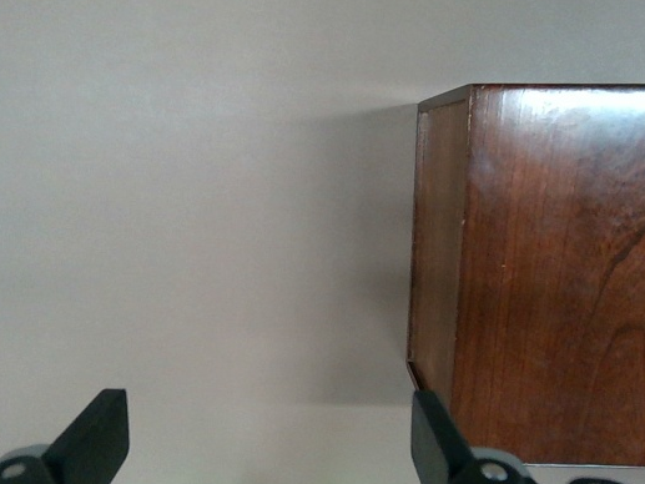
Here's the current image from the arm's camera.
distance from camera to the surface at [206, 156] (cm) = 60.4
viewer distance to the surface at [437, 49] (cm) = 58.2
far object the surface at [499, 435] vs the surface at [43, 267] = surface at [43, 267]
the surface at [238, 188] range from camera (cm) = 61.3
true distance the surface at [499, 435] to the surface at [470, 25] (cm) = 45.4
the surface at [470, 25] distance from viewpoint (cm) = 57.7
the surface at [71, 260] distance to camera (cm) = 62.8
